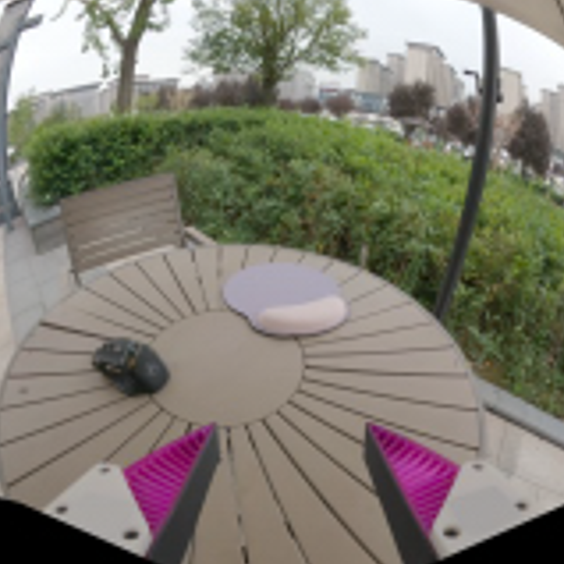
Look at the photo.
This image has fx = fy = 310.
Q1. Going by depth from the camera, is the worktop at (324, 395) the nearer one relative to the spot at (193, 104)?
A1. yes

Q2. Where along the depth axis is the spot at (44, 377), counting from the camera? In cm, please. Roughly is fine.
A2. 36 cm

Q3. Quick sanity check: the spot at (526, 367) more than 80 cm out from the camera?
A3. yes

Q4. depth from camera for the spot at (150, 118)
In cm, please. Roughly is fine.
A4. 302 cm

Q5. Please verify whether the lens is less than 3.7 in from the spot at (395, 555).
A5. no

